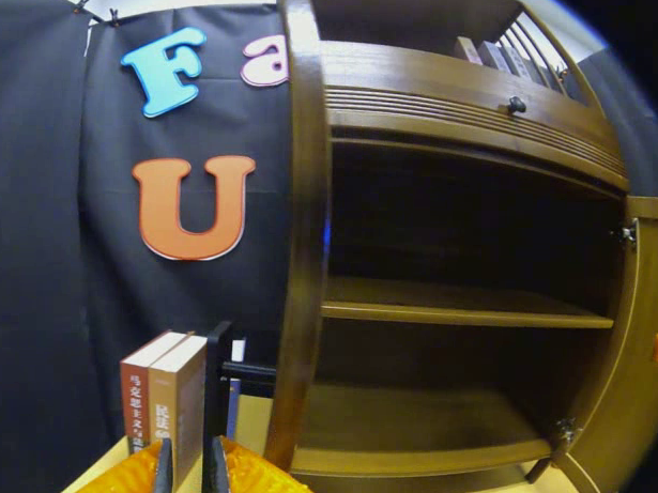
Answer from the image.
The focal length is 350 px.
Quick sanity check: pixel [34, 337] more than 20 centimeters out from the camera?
yes
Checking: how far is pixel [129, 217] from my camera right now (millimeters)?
692 millimeters
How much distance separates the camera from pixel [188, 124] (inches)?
28.8 inches
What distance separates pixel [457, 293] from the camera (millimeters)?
515 millimeters
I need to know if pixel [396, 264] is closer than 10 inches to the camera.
no
